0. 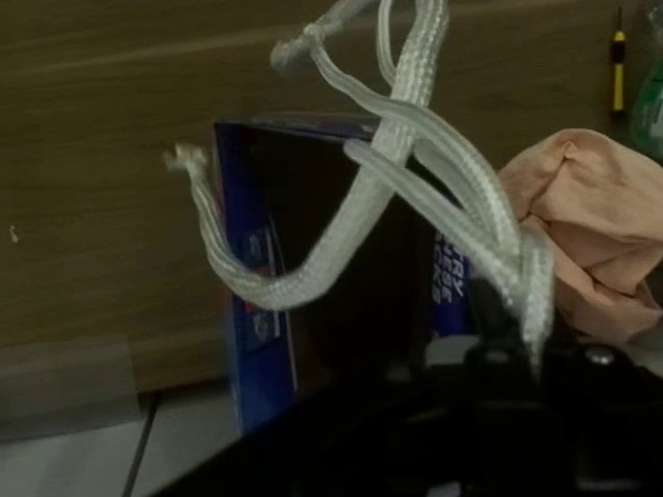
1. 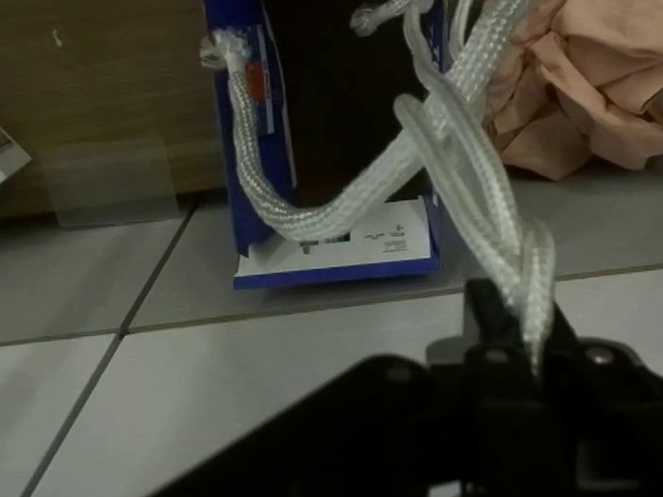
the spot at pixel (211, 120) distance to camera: 29 inches.
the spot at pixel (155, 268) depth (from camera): 26 inches.
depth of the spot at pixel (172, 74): 28 inches.
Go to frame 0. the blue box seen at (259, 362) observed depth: 19 inches.
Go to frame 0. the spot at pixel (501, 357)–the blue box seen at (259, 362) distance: 15 inches.
